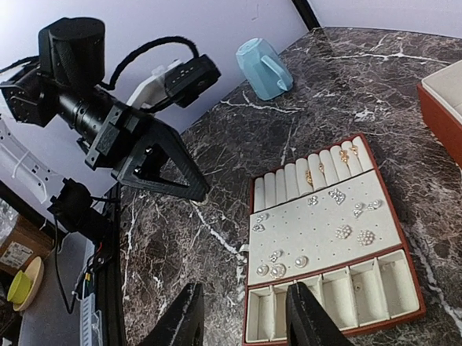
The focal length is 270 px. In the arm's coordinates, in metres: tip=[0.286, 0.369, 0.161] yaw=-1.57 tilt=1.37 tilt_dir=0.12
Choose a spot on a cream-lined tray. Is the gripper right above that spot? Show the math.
Cream-lined tray: pixel (325, 231)
Going straight down, the gripper lands at: (340, 344)
Error right in the image ≈ 0.011 m, after correcting for the viewing angle (in raw pixels, the point is left of the landing spot)
Error up in the image ≈ 0.103 m
Image right, in the arm's axes = (cos(yaw), sin(yaw)) = (cos(-1.57), sin(-1.57)) = (0.001, -1.000)
Image up, in the arm's axes = (-sin(yaw), cos(yaw)) = (1.000, 0.001)
Move = error right * image right + error up * image up = 0.011 * (0.001, -1.000) + 0.103 * (1.000, 0.001) = (0.103, -0.011) m
Goal = tip + move = (0.286, 0.369) + (0.103, -0.011) = (0.389, 0.358) m
Distance to move = sqrt(0.103^2 + (-0.011)^2) = 0.104 m
Lined up (within 0.02 m)? 0.104 >= 0.02, so no
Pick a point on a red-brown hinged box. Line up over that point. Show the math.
Red-brown hinged box: pixel (461, 95)
Going straight down, the gripper lands at: (340, 344)
Error right in the image ≈ 0.224 m
Error up in the image ≈ 0.197 m
Image right, in the arm's axes = (cos(yaw), sin(yaw)) = (cos(-1.57), sin(-1.57)) = (0.001, -1.000)
Image up, in the arm's axes = (-sin(yaw), cos(yaw)) = (1.000, 0.001)
Move = error right * image right + error up * image up = 0.224 * (0.001, -1.000) + 0.197 * (1.000, 0.001) = (0.197, -0.224) m
Goal = tip + move = (0.286, 0.369) + (0.197, -0.224) = (0.483, 0.145) m
Distance to move = sqrt(0.197^2 + (-0.224)^2) = 0.298 m
Lined up before moving (within 0.02 m)? 0.298 >= 0.02, so no
